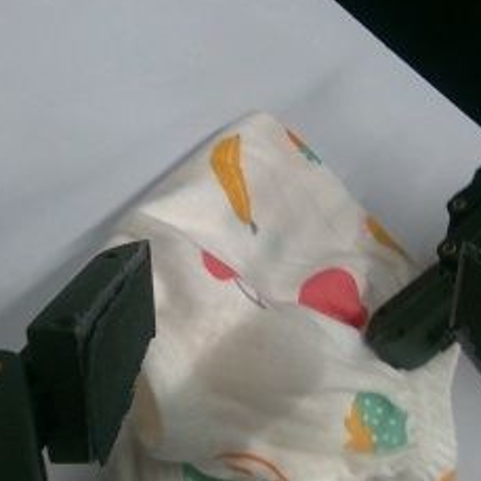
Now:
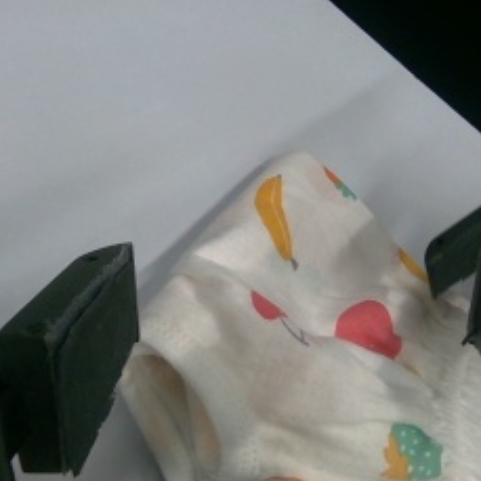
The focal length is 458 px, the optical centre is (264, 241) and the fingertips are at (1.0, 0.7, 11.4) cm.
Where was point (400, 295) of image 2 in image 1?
[368, 264]
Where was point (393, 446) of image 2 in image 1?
[356, 416]
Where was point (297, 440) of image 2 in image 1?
[250, 411]
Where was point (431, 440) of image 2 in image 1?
[396, 408]
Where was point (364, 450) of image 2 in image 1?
[324, 420]
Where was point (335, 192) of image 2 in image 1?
[298, 155]
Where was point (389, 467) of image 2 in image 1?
[352, 437]
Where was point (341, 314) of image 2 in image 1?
[305, 281]
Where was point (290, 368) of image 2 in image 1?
[245, 333]
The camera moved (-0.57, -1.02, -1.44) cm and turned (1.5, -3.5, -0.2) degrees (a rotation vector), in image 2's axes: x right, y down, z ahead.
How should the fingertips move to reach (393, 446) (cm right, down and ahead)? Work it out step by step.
Match in image 1: (356, 416)
Lens distortion: small
Without the rotation = (356, 416) rotated by (-1.5, 3.5, 0.2) degrees = (386, 433)
Shift in y = 433 - 446 = -13 px
Pixels from centre = 433 - 241 = 192 px
Depth = (focal length * move down - pixels from centre * move ahead) / shift = (458 * (-1.02) - 192 * (-1.44)) / (-13) = (-467.16 - (-276.48)) / (-13) = -190.68 / (-13) = 14.7 cm
Right of the camera = (x - centre x) * depth / focal length = (393 - 264) * 14.7 / 458 = 4.1 cm
Down from the camera = (y - centre y) * depth / focal length = (446 - 241) * 14.7 / 458 = 6.6 cm
Offset = (right, down, depth) - fingertips = (4.1, 6.6, 14.7) - (1.0, 0.7, 11.4) = (3.1, 5.9, 3.3) cm
Between the fingers? no
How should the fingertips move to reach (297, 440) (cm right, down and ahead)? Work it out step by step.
Match in image 1: (250, 411)
Lens distortion: small
Without the rotation = (250, 411) rotated by (-1.5, 3.5, 0.2) degrees = (277, 425)
Shift in x = 277 - 297 = -20 px
Pixels from centre = 277 - 264 = 13 px
Depth = (focal length * move right - pixels from centre * move ahead) / shift = (458 * (-0.57) - 13 * (-1.44)) / (-20) = (-261.06 - (-18.72)) / (-20) = -242.34 / (-20) = 12.1 cm
Right of the camera = (x - centre x) * depth / focal length = (297 - 264) * 12.1 / 458 = 0.9 cm
Down from the camera = (y - centre y) * depth / focal length = (440 - 241) * 12.1 / 458 = 5.3 cm
Offset = (right, down, depth) - fingertips = (0.9, 5.3, 12.1) - (1.0, 0.7, 11.4) = (-0.1, 4.6, 0.7) cm
Between the fingers? no
